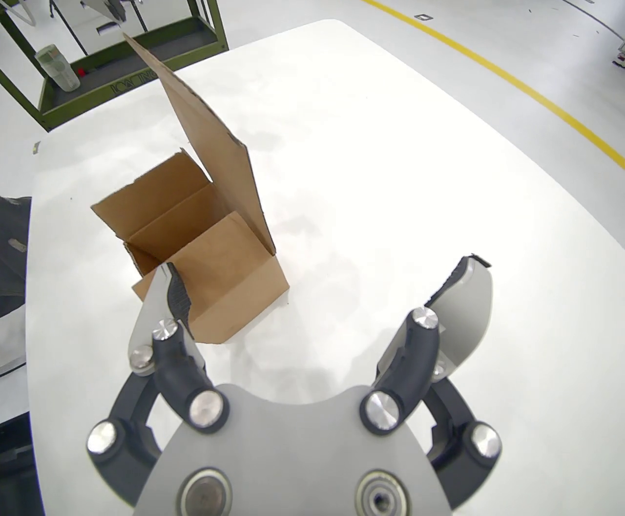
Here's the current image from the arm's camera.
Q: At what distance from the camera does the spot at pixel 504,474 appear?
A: 15.0 cm.
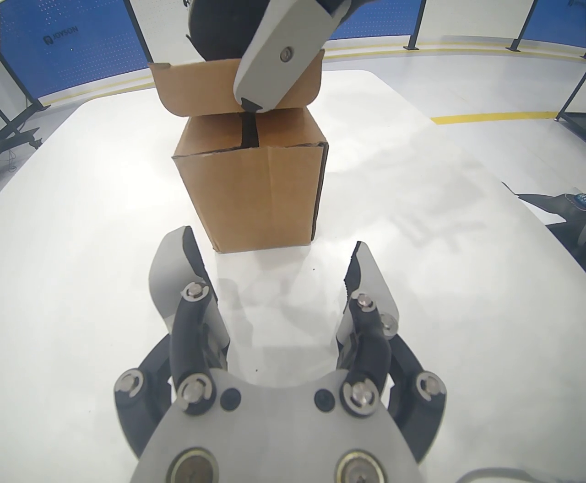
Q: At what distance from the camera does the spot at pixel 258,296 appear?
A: 15.7 cm.
